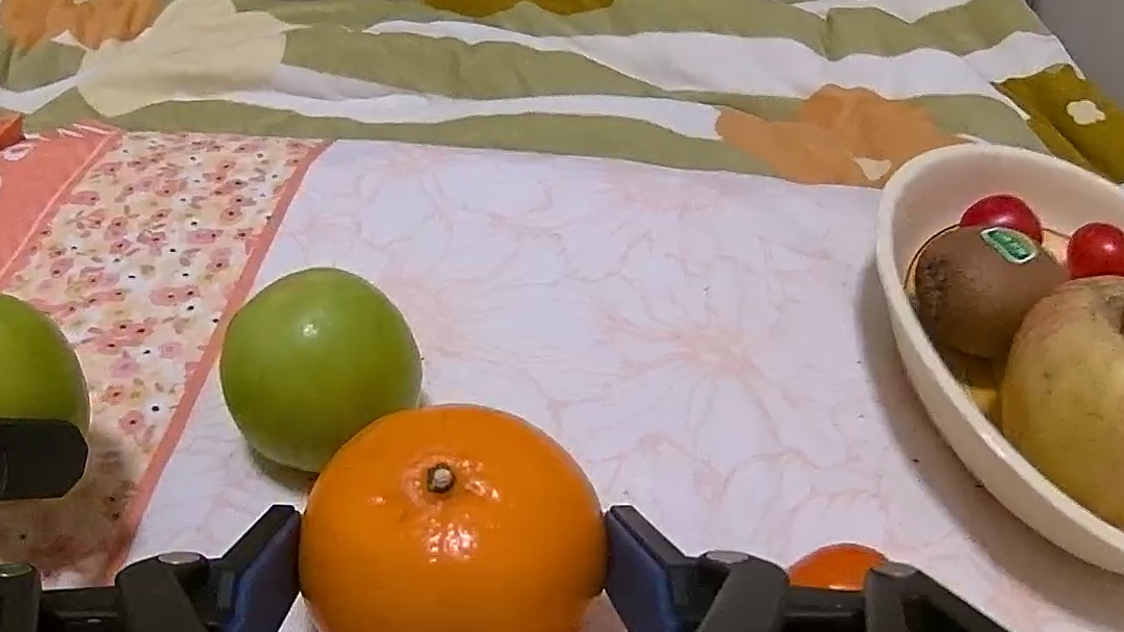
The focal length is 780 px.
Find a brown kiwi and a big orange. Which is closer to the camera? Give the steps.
Brown kiwi: at (977, 291), depth ~ 19.3 cm
Big orange: at (452, 553), depth ~ 11.6 cm
Comparison: 11.6 < 19.3
Answer: big orange
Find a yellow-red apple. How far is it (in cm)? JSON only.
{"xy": [1107, 400], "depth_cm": 13.8}
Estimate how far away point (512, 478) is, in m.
0.124
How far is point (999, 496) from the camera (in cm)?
17.2
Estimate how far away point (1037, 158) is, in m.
0.250
